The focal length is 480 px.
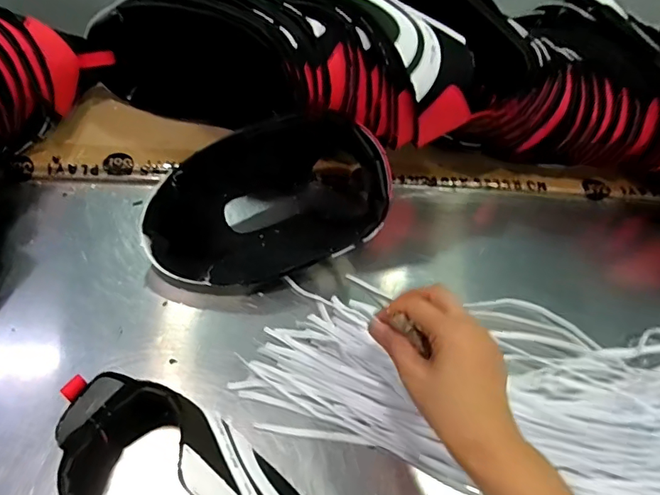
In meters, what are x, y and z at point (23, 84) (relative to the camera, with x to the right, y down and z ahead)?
(-0.323, -0.172, 0.459)

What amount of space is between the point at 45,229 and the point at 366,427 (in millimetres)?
386

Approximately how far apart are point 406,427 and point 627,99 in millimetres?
452

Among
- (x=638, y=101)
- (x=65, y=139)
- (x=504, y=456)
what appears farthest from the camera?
(x=638, y=101)

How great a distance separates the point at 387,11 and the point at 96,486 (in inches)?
19.61

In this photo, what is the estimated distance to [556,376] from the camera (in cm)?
48.6

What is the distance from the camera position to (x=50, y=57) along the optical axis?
0.476 metres

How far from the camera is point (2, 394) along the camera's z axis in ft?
1.215

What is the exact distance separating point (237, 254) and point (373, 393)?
0.607ft

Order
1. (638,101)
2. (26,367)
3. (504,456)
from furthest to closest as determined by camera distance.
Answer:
(638,101)
(26,367)
(504,456)

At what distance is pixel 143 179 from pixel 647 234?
668 mm

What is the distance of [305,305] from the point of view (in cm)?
47.3

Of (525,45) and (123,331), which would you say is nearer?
(123,331)

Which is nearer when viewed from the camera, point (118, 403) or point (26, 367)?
point (118, 403)

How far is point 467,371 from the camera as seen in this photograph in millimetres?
330

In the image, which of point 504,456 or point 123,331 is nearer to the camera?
point 504,456

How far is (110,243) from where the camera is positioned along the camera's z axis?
475mm

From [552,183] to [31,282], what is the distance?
0.619 meters

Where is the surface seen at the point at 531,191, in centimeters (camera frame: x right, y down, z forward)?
(24.5, -7.0, 63.2)

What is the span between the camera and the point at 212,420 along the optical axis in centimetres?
35.5

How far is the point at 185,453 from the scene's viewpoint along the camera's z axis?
305 mm

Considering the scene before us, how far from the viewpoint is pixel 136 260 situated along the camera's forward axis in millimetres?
467

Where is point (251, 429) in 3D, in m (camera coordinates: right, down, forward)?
(-0.067, 0.152, 0.397)
